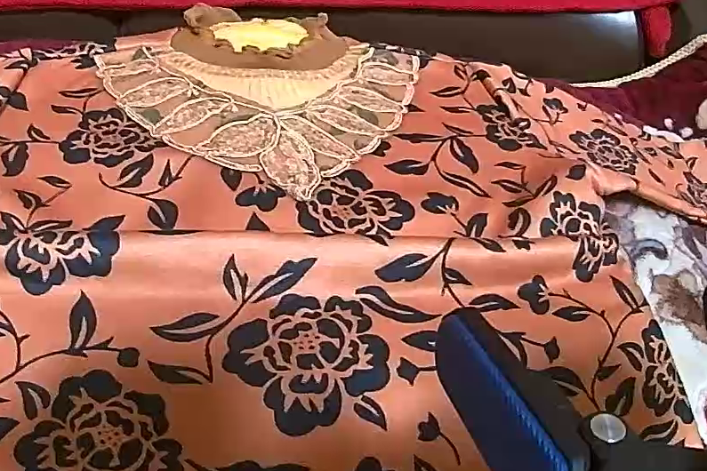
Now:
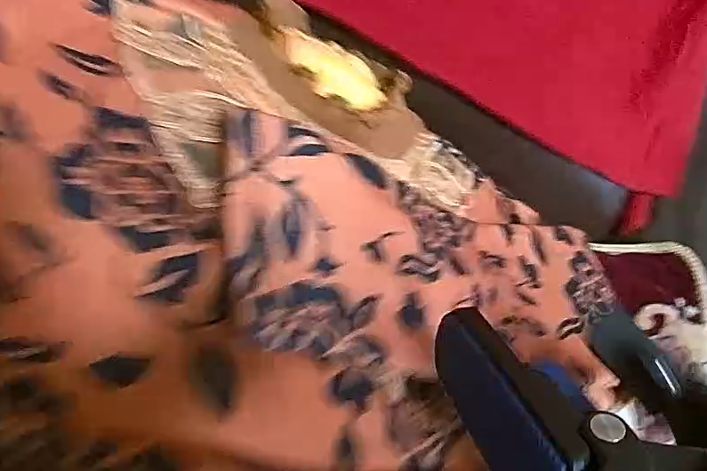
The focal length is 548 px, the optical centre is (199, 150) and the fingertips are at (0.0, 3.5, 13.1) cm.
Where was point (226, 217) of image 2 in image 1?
[170, 135]
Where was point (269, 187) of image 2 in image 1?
[198, 112]
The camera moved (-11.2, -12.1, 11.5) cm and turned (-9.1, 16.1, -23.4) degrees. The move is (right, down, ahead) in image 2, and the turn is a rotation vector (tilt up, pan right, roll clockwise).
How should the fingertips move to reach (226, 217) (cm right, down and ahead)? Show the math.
Match in image 1: (170, 135)
Lens distortion: small
Corrected for the turn = (170, 135) rotated by (9.1, -16.1, 23.4) degrees = (39, 2)
Parallax in y = 2 - 217 = -215 px
Pixels from centre = 2 - 150 = -148 px
Depth = (focal length * move down - pixels from centre * move ahead) / parallax = (548 * (-12.1) - (-148) * 11.5) / (-215) = (-6630.8 - (-1702)) / (-215) = -4928.8 / (-215) = 22.9 cm
Right of the camera = (x - centre x) * depth / focal length = (226 - 199) * 22.9 / 548 = 1.1 cm
Down from the camera = (y - centre y) * depth / focal length = (217 - 150) * 22.9 / 548 = 2.8 cm
Offset = (right, down, depth) - fingertips = (1.1, 2.8, 22.9) - (0.0, 3.5, 13.1) = (1.1, -0.7, 9.8) cm
Would the fingertips close on that exact spot? no
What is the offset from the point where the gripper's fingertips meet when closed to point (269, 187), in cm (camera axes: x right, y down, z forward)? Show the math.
Match in image 1: (198, 112)
Lens distortion: small
Corrected for the turn = (198, 112) rotated by (9.1, -16.1, 23.4) degrees = (77, -8)
Parallax in y = -8 - 187 = -195 px
Pixels from centre = -8 - 150 = -158 px
Depth = (focal length * move down - pixels from centre * move ahead) / parallax = (548 * (-12.1) - (-158) * 11.5) / (-195) = (-6630.8 - (-1817)) / (-195) = -4813.8 / (-195) = 24.7 cm
Right of the camera = (x - centre x) * depth / focal length = (269 - 199) * 24.7 / 548 = 3.2 cm
Down from the camera = (y - centre y) * depth / focal length = (187 - 150) * 24.7 / 548 = 1.7 cm
Offset = (right, down, depth) - fingertips = (3.2, 1.7, 24.7) - (0.0, 3.5, 13.1) = (3.2, -1.8, 11.6) cm
Would the fingertips close on that exact spot? no
